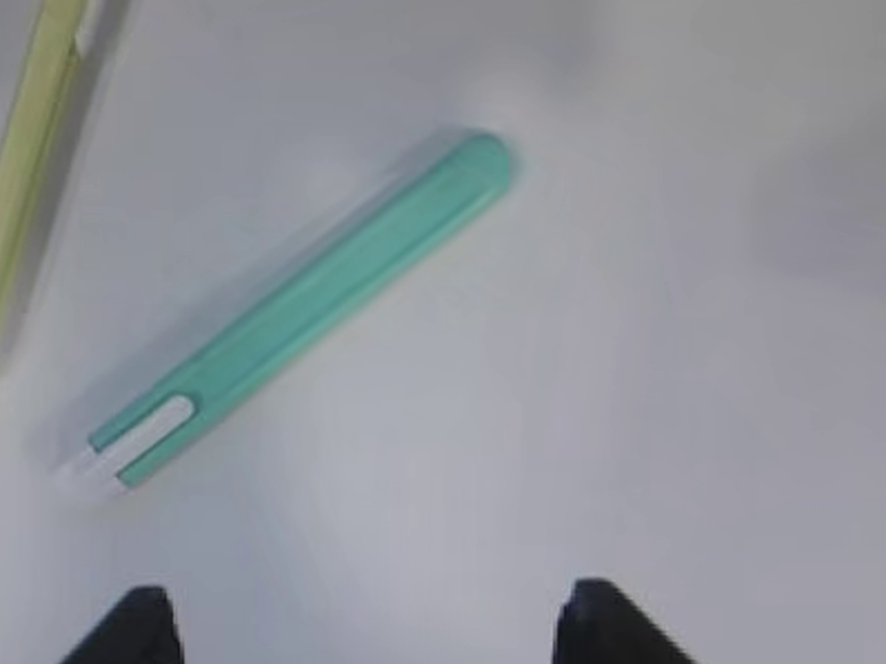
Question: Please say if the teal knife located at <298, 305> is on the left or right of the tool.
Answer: left

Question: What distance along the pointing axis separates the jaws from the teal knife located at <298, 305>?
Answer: 136mm

